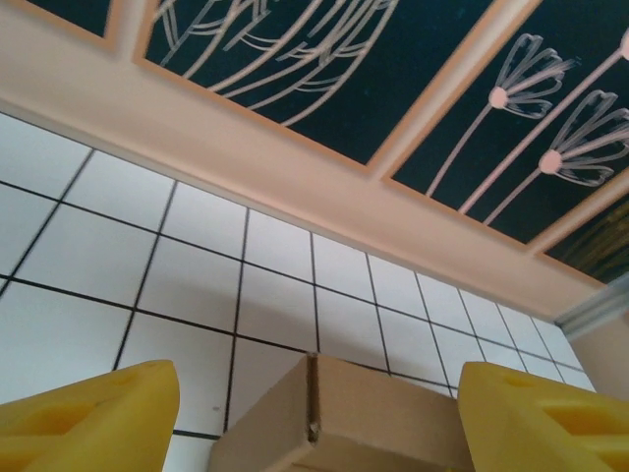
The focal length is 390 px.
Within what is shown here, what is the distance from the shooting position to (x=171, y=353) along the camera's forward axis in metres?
0.35

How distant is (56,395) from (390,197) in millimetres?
548

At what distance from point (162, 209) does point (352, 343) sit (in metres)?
0.28

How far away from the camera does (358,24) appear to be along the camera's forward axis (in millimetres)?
420

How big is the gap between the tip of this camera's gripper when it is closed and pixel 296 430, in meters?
0.13

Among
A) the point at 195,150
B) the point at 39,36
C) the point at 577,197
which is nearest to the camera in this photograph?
the point at 39,36

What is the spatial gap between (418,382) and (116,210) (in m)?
0.41

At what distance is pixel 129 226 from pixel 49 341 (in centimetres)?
14.6

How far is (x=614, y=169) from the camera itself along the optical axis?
0.58 metres

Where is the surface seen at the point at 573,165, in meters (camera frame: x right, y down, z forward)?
(0.384, -0.107, 0.566)

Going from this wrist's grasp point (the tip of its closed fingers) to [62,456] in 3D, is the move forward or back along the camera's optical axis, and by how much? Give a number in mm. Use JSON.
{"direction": "back", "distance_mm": 38}

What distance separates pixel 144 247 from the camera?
40.9cm

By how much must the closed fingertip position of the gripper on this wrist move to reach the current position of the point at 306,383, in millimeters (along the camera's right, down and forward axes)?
(-5, 45, 120)

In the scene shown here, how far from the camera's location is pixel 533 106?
49.7 cm

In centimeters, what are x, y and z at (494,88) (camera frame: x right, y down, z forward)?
(22.6, -18.5, 47.9)

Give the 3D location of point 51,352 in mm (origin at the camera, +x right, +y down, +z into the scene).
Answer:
(-204, 89, 301)

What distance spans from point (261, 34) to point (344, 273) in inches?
12.48

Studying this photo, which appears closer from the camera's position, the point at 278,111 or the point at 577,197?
the point at 278,111

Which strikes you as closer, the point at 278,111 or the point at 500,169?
the point at 278,111

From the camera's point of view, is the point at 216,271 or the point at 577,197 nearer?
the point at 216,271

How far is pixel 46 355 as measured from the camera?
0.979 feet

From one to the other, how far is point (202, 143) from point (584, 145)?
1.729 feet

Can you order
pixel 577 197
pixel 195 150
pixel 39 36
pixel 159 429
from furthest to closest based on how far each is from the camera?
pixel 577 197, pixel 195 150, pixel 39 36, pixel 159 429

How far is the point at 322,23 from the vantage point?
418 millimetres

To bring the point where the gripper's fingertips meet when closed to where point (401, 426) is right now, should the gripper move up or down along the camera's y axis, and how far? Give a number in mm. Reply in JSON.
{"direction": "down", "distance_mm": 73}

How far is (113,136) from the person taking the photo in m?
0.48

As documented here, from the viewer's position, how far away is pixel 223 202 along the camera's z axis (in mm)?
517
